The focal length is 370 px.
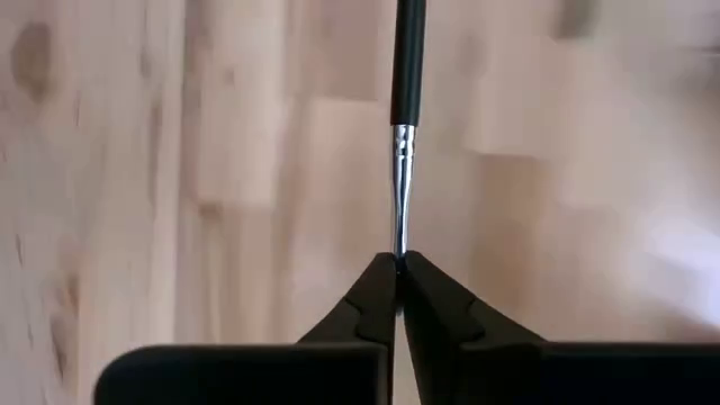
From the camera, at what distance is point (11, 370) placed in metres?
0.17

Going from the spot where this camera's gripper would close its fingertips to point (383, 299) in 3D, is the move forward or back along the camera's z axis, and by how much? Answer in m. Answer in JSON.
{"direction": "back", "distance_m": 0.036}

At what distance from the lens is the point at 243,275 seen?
16.3cm

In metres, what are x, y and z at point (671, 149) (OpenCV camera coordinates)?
(0.137, -0.024, 0.163)

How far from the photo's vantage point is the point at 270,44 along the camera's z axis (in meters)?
0.15

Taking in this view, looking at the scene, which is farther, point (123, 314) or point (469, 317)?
point (123, 314)

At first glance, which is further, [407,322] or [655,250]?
[655,250]

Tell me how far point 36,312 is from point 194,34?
0.466ft

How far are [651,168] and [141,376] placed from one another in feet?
0.66

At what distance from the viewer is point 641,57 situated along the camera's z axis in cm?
15.8

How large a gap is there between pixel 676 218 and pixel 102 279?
26.2cm

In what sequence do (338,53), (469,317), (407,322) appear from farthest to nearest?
(338,53) > (407,322) > (469,317)

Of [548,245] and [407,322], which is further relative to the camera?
[548,245]

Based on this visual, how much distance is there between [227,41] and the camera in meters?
0.15

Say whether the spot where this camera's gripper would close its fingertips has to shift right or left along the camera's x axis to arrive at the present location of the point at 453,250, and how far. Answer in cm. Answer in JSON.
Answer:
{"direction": "right", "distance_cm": 2.9}

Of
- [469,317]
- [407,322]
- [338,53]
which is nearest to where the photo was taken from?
[469,317]

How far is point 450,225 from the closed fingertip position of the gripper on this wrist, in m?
0.06

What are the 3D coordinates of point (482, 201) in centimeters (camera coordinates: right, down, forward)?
(5.1, 0.0, 16.3)

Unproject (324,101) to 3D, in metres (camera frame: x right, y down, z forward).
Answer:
(-0.018, -0.043, 0.156)

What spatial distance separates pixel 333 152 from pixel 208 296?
8.6cm

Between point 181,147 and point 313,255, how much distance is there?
7.4 cm

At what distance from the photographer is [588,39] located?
15.6cm

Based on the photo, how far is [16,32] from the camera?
5.87 inches

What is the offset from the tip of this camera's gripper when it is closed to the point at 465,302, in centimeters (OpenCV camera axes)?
(0.9, 0.1, -3.7)

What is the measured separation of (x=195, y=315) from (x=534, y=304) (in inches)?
6.14

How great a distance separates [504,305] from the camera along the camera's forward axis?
0.553 feet

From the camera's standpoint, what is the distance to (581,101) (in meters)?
0.16
